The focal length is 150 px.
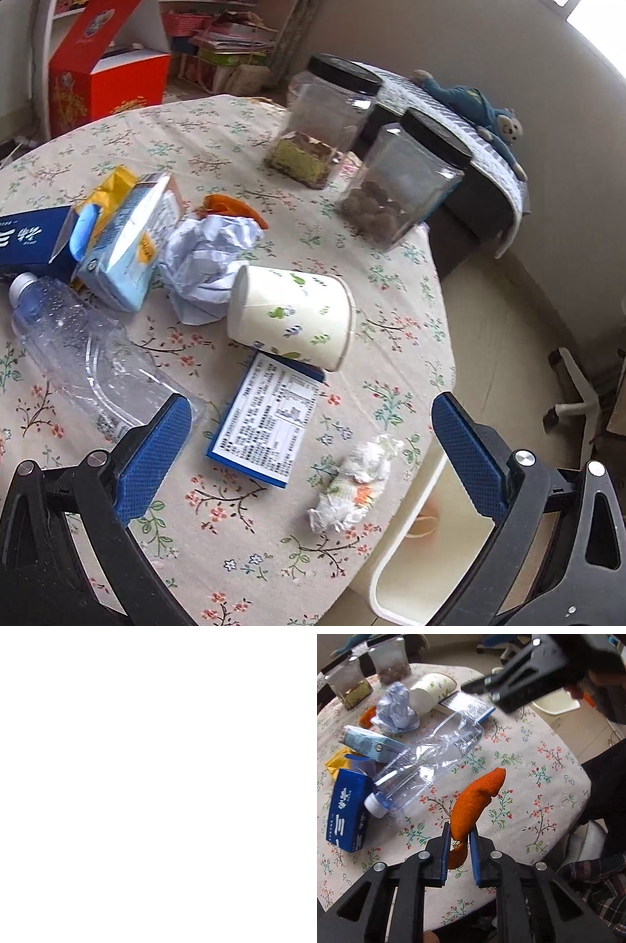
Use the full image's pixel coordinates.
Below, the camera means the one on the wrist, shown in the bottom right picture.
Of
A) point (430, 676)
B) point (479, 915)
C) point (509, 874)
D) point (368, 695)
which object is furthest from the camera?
point (368, 695)

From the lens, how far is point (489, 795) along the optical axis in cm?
9.8

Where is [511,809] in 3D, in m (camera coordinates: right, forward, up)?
(0.053, 0.187, -0.027)

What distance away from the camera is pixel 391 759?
178 mm

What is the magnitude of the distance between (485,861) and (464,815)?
0.035 m

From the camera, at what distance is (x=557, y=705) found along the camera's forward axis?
0.377 metres

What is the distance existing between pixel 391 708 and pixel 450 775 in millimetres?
142

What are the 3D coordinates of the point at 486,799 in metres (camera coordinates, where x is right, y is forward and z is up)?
(0.010, 0.099, -0.007)

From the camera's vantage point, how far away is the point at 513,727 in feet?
0.766

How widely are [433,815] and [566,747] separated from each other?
262mm

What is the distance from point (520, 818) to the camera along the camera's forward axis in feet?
0.603

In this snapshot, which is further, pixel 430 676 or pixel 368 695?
pixel 368 695

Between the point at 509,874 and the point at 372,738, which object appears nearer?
the point at 509,874

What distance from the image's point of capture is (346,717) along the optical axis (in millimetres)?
234

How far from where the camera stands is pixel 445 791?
19.0 cm

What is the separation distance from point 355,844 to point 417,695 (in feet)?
0.770

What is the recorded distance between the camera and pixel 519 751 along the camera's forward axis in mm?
217
